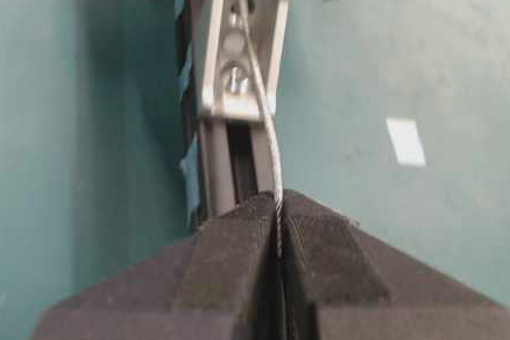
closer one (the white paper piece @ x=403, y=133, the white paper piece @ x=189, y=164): white paper piece @ x=189, y=164
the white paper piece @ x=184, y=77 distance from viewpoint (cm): 20.2
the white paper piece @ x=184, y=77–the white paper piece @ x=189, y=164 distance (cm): 2.8
